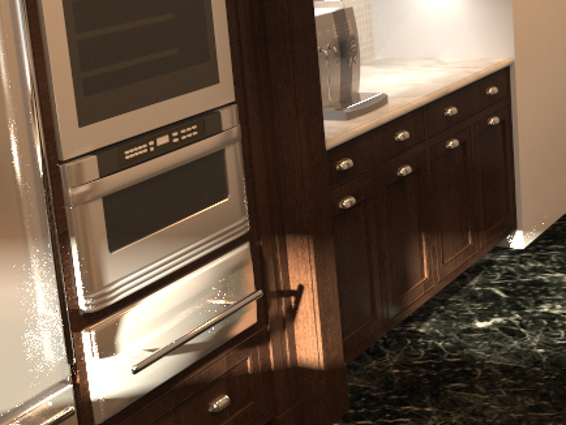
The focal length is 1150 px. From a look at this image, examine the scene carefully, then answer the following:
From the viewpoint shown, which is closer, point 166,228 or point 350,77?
point 166,228

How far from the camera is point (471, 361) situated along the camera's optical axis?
4247mm

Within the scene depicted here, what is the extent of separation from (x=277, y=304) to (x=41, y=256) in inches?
43.3

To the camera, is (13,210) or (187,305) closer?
(13,210)

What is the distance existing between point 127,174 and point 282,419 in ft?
3.79

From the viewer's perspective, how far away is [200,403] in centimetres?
337

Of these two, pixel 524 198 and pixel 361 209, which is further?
pixel 524 198

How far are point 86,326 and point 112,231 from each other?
25cm

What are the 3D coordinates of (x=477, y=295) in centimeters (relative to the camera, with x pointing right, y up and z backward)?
(82, -35, -491)

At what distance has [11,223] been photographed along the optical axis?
104 inches

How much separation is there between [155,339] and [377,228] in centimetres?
133

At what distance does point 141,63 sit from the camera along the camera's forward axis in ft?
9.87

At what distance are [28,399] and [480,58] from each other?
318cm

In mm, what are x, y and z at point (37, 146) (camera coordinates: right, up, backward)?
(-570, 153, -2648)

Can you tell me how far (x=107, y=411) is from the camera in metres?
2.97

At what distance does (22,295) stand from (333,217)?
148cm

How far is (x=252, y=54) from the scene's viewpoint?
346 centimetres

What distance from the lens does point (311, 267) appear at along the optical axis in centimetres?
368

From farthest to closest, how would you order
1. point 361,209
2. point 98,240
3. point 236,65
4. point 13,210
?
point 361,209, point 236,65, point 98,240, point 13,210

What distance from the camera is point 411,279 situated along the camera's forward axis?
14.8ft

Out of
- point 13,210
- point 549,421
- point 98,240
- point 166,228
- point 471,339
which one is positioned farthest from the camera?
point 471,339

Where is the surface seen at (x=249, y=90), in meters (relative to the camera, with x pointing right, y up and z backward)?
(-0.10, 0.37, -3.46)

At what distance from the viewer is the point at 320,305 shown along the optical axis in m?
3.72
